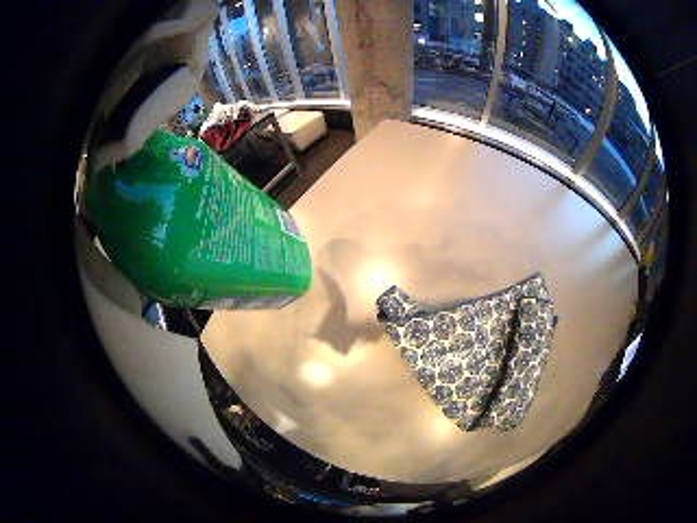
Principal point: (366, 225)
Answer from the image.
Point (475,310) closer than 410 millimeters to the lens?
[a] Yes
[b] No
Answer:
a
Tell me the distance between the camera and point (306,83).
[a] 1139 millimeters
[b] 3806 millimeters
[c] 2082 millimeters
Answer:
c
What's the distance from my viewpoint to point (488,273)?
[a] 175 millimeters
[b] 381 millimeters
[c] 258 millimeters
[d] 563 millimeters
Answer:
c
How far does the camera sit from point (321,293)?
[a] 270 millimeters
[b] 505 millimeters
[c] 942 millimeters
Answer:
a
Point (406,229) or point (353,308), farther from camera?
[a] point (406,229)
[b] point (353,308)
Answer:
a
